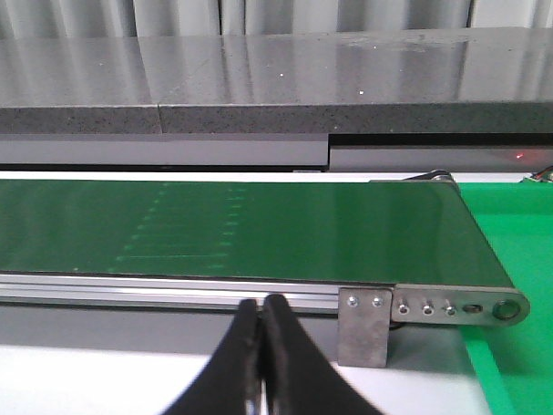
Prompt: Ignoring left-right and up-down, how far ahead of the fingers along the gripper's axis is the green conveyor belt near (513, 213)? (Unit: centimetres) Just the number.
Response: 33.2

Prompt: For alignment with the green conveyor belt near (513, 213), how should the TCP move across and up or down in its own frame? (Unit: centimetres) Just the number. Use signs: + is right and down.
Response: 26.1, 9.7

